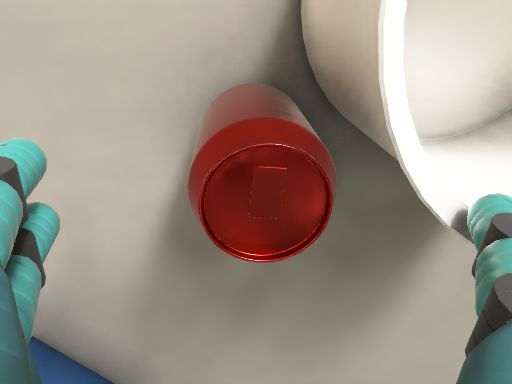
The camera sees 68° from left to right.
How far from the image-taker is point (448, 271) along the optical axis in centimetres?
32.7

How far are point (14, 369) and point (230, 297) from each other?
28.1cm

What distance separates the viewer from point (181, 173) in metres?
0.27

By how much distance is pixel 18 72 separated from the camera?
23.3cm

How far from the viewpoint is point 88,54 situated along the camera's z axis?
231 mm

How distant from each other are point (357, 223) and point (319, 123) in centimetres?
8.9

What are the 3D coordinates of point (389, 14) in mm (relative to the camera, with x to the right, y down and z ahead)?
(36, -48, 102)

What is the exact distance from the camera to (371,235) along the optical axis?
30.5 centimetres

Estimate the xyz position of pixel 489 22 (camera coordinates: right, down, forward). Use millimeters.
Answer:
(145, -106, 235)

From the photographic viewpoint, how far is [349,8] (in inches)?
5.65

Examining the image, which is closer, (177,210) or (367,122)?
(367,122)

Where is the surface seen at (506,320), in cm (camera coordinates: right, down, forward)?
(4.9, 2.5, 7.4)

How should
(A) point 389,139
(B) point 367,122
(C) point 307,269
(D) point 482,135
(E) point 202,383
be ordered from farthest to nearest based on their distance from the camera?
(E) point 202,383, (C) point 307,269, (D) point 482,135, (B) point 367,122, (A) point 389,139

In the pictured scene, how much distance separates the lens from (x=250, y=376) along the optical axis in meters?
0.37

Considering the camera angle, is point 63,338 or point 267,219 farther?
point 63,338

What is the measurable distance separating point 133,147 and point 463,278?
29.6 cm

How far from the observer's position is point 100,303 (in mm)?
316

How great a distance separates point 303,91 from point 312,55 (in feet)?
0.10

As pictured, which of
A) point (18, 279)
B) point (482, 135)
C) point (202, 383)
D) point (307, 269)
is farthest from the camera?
point (202, 383)

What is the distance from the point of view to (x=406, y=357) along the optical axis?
37.1 cm

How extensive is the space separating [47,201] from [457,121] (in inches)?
11.65

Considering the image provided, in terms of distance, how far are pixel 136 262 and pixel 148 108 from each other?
0.411 ft

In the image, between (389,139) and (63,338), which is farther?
(63,338)
